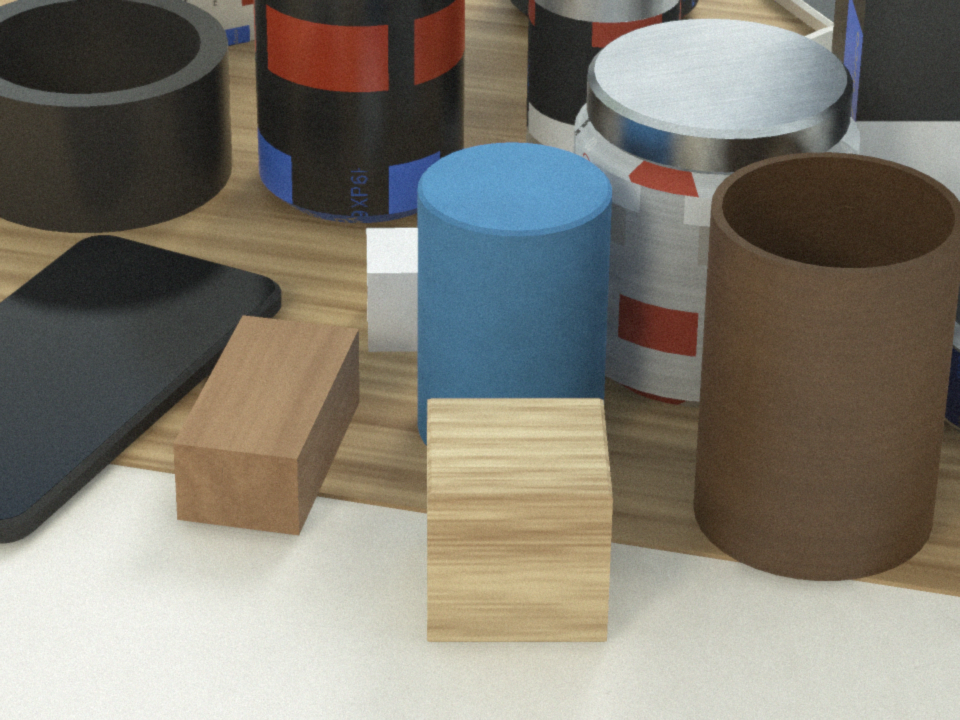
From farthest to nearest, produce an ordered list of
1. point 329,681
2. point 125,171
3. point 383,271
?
point 125,171 → point 383,271 → point 329,681

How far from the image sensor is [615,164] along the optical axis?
87.6cm

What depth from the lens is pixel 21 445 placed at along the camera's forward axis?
2.858 ft

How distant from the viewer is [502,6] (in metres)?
1.159

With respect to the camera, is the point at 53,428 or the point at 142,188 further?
the point at 142,188

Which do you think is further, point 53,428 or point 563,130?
point 563,130

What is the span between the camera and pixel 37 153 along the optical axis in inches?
38.78

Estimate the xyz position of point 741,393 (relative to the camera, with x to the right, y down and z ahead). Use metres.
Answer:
(0.072, 0.009, 0.812)

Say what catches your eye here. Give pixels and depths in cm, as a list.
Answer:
- cube [518,520]: 78.5 cm

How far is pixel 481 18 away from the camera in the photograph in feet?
3.771

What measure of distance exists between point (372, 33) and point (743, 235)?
7.17 inches

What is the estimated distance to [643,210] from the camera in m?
0.873

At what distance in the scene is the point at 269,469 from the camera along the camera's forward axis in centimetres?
83.7

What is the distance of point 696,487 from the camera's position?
0.853 metres

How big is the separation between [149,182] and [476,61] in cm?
17.3

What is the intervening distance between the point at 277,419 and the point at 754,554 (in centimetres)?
14.3

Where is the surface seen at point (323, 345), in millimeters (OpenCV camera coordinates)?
(-47, -4, 886)

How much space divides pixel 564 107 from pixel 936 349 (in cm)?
24.2
